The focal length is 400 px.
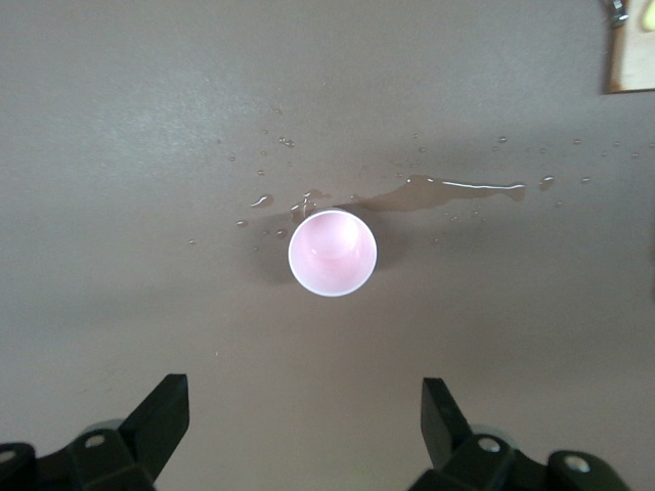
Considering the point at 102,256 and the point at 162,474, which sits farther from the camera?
the point at 162,474

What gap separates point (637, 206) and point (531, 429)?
297 millimetres

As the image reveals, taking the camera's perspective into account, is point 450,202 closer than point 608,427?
Yes

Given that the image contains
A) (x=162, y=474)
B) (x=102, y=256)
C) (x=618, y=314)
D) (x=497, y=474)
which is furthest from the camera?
(x=162, y=474)

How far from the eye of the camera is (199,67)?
37.7 centimetres

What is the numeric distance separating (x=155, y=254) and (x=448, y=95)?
13.60 inches

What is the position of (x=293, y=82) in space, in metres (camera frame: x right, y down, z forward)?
(-0.036, -0.163, 0.384)

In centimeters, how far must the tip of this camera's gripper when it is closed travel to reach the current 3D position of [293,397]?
33.6

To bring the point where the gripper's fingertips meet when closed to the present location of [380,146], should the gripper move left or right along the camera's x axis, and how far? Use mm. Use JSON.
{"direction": "right", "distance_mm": 61}

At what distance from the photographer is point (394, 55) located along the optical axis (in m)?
0.38

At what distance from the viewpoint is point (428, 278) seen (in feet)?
1.46

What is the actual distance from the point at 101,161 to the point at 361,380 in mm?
371

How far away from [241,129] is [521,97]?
0.28 metres

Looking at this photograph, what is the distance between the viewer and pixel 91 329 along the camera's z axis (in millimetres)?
444

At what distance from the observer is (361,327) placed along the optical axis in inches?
17.97

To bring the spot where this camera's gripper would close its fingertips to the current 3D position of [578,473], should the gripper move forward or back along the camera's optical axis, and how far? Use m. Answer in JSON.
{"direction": "back", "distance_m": 0.072}

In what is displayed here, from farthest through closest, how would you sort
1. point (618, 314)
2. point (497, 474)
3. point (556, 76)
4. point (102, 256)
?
point (618, 314), point (102, 256), point (556, 76), point (497, 474)

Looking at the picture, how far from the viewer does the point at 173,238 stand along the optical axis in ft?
1.38

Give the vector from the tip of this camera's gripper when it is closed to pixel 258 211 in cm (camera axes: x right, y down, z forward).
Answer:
(-6.5, -10.3, 25.2)

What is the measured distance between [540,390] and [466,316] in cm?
14.6

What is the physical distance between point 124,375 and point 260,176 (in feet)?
0.94

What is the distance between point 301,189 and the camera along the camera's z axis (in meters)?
0.41

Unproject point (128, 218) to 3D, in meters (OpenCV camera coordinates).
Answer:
(-0.212, -0.033, 0.413)

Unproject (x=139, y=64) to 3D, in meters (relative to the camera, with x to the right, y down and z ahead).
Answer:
(-0.182, -0.176, 0.374)

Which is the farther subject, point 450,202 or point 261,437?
point 261,437

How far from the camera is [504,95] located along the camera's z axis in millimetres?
394

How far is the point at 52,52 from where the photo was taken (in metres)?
0.37
